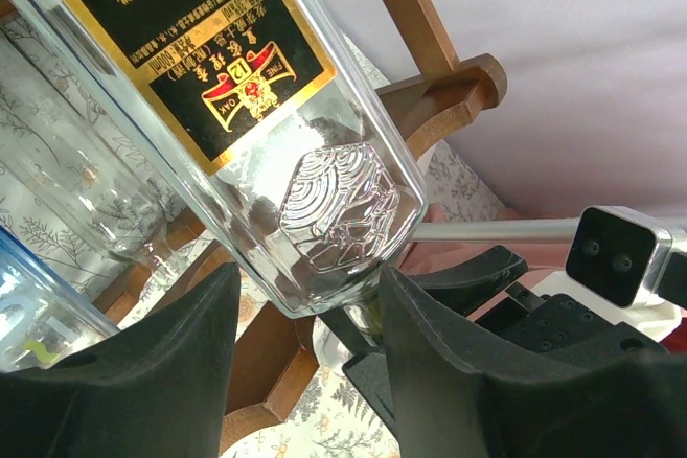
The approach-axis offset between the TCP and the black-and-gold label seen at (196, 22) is 0.023 meters.
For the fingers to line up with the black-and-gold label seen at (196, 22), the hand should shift 0.027 meters to the left.
